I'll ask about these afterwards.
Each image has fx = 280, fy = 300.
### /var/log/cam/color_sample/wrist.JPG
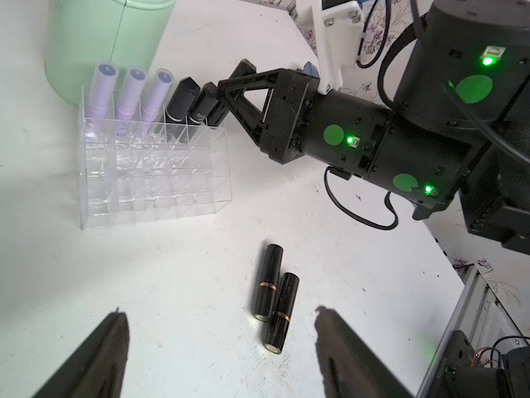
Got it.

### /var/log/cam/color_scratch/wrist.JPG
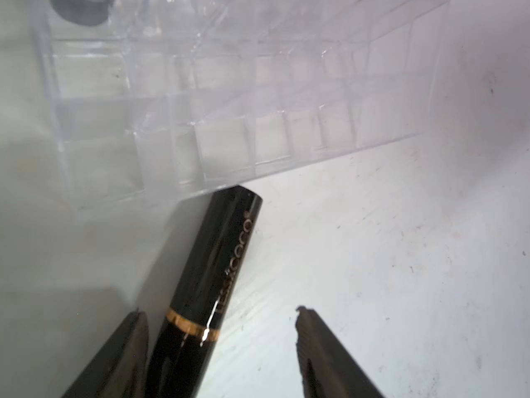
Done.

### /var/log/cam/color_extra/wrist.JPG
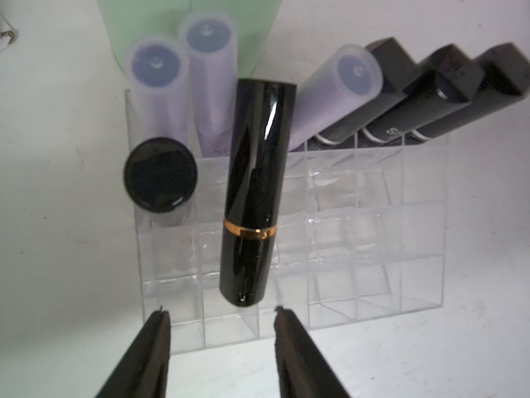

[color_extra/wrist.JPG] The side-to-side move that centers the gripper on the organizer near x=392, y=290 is 10.5 cm to the right.
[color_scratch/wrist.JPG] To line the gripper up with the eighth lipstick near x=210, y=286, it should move 0.5 cm to the left and 0.8 cm up.
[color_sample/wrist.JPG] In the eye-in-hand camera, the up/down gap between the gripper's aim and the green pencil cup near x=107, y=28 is 7.9 cm up.
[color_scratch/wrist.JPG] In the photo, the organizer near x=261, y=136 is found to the right of the gripper.
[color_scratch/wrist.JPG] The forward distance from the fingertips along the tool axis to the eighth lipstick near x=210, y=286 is 0.8 cm.
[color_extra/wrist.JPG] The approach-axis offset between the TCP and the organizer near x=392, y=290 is 6.0 cm.
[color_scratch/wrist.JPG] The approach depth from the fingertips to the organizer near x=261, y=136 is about 5.7 cm.
